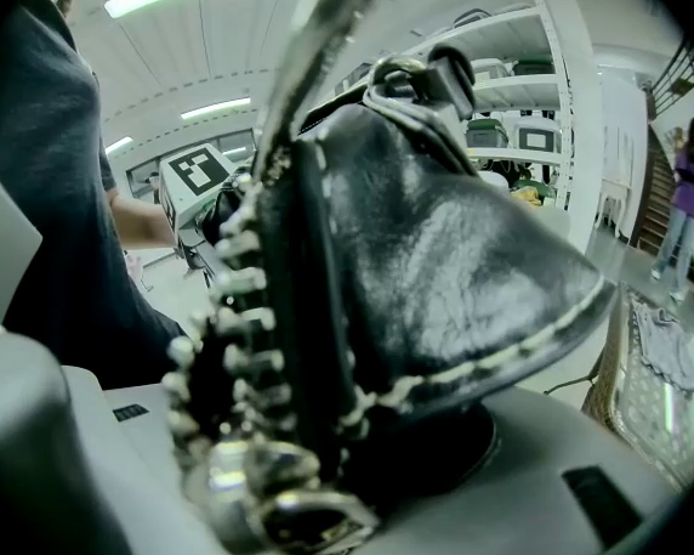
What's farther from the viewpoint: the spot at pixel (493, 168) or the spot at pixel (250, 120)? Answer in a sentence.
As for the spot at pixel (493, 168) and the spot at pixel (250, 120), the farther away is the spot at pixel (250, 120).

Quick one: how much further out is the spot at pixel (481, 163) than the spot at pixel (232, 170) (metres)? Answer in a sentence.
The camera's distance to the spot at pixel (481, 163) is greater than its distance to the spot at pixel (232, 170) by 1.27 meters.

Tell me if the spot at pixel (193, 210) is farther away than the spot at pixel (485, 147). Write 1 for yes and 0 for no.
0

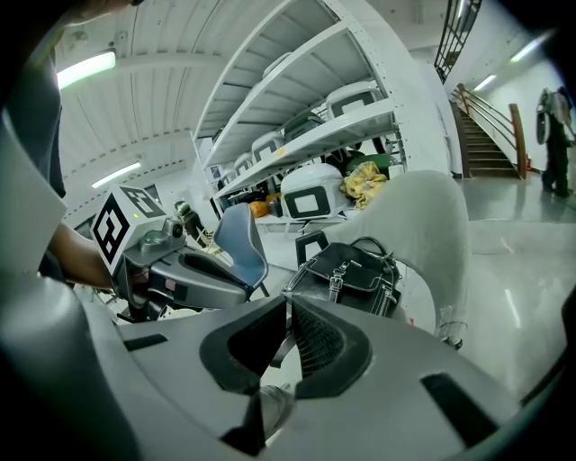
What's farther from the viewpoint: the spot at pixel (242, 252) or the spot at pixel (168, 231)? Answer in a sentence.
As for the spot at pixel (242, 252) and the spot at pixel (168, 231), the farther away is the spot at pixel (242, 252).

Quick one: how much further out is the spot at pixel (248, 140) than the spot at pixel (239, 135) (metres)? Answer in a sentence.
The camera's distance to the spot at pixel (248, 140) is greater than its distance to the spot at pixel (239, 135) by 0.19 meters.

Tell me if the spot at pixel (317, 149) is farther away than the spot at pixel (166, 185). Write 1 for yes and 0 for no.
0

